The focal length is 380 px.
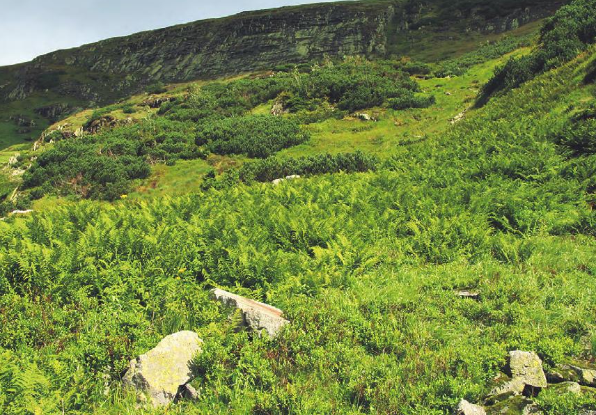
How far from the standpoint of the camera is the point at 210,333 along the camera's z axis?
16.7 ft

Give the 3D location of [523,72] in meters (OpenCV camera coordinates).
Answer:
(12.91, -7.74, 21.62)

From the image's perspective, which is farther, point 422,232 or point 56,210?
point 56,210

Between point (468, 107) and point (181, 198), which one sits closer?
point (181, 198)

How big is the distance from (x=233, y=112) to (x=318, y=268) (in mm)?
35487

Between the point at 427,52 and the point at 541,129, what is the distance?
173 feet

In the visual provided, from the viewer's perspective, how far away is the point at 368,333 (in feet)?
17.0

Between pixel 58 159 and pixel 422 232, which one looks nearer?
pixel 422 232

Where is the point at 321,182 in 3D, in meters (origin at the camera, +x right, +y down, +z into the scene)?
(0.87, -0.95, 14.19)

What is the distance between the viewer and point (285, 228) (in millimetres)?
8699

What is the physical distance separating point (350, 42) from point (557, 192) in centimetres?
7490

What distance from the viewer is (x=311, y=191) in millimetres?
12343

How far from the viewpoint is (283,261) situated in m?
7.15

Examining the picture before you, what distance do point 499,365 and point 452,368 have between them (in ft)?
1.81

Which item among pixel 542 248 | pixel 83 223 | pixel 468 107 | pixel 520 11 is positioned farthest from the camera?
pixel 520 11

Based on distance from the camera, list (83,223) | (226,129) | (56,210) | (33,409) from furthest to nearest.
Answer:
(226,129) > (56,210) > (83,223) > (33,409)

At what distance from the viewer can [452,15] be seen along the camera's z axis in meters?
72.9

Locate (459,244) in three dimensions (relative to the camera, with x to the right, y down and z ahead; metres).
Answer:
(3.42, 0.77, 8.10)

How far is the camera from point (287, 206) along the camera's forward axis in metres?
11.0

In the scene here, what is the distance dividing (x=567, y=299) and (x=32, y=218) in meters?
12.3

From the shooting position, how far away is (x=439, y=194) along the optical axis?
34.3 ft

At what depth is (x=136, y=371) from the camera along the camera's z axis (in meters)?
4.37

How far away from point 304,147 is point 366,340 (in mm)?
23405
